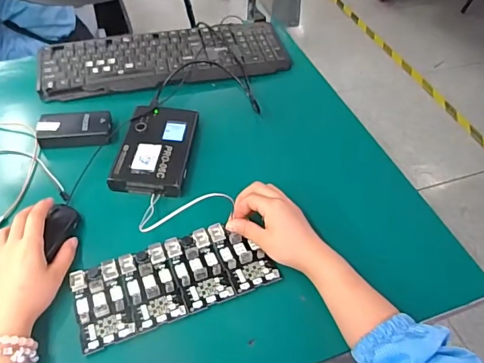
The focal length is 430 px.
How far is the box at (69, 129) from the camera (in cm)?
64.7
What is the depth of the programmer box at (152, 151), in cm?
62.5
